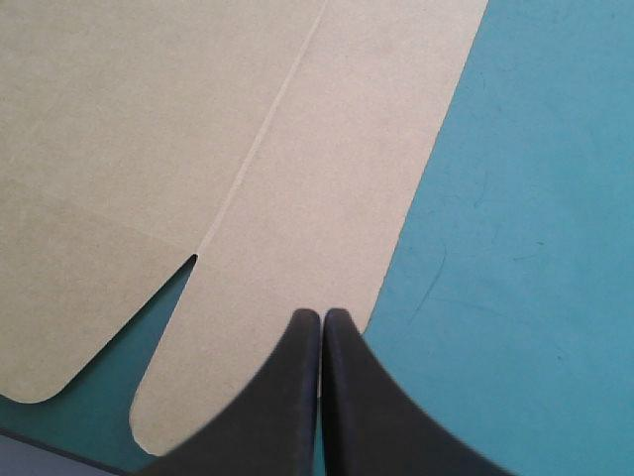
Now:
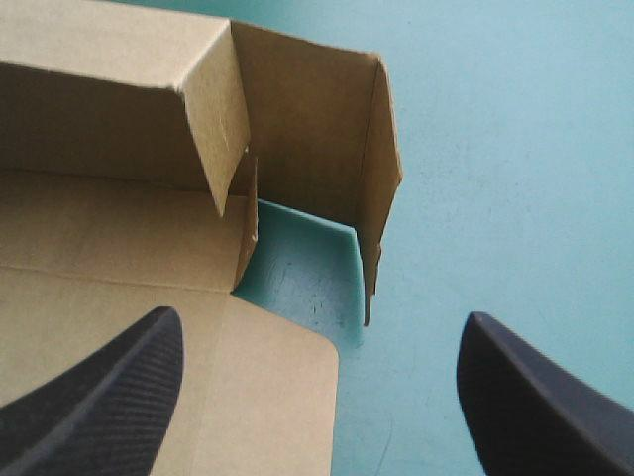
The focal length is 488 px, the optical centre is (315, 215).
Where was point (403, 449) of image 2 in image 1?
[452, 298]
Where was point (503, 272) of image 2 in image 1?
[618, 98]
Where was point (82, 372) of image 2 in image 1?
on the gripper
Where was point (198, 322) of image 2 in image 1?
[195, 108]
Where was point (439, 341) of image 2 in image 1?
[518, 174]
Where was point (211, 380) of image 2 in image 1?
[207, 182]
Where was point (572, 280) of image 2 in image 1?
out of view
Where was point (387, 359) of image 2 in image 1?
[445, 188]
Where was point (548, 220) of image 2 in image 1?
out of view
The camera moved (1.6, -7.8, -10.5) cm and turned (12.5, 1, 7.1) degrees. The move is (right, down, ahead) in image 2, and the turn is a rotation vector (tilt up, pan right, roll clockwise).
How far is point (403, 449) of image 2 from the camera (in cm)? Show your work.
In image 1: (452, 298)
Lens distortion: small
Without the rotation = (452, 298) rotated by (-12.5, -1, -7.1) degrees = (467, 394)
Shift in x = 467 - 403 = 64 px
Pixels from centre = 467 - 315 = 152 px
Depth = (focal length · move right - pixels from centre · move ahead) / shift = (488 · 1.6 - 152 · (-10.5)) / 64 = (780.8 - (-1596)) / 64 = 2376.8 / 64 = 37.1 cm
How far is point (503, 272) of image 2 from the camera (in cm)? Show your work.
In image 1: (618, 98)
Lens distortion: small
Without the rotation = (618, 98) rotated by (-12.5, -1, -7.1) degrees = (587, 173)
Shift in y = 173 - 272 = -99 px
Pixels from centre = 173 - 215 = -42 px
Depth = (focal length · move down - pixels from centre · move ahead) / shift = (488 · (-7.8) - (-42) · (-10.5)) / (-99) = (-3806.4 - 441) / (-99) = -4247.4 / (-99) = 42.9 cm
